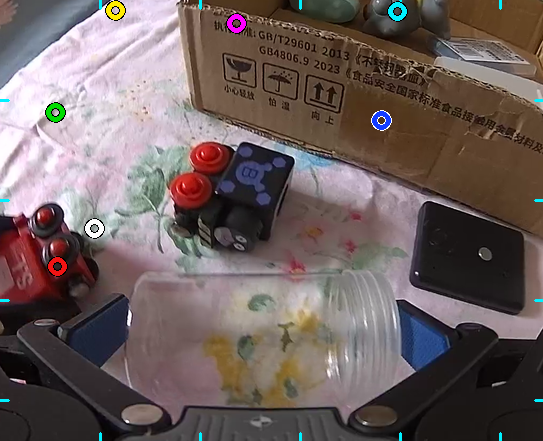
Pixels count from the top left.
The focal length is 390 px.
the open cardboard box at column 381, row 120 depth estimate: 19.1 centimeters.
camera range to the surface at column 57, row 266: 14.9 centimeters.
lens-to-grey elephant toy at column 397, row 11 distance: 26.2 centimeters.
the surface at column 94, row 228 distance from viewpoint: 19.5 centimeters.
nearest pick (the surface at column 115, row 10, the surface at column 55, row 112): The surface at column 55, row 112.
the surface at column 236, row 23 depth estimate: 18.0 centimeters.
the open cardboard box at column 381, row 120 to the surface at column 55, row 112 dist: 21.5 centimeters.
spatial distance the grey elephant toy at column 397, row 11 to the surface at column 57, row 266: 28.2 centimeters.
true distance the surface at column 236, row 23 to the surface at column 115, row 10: 22.5 centimeters.
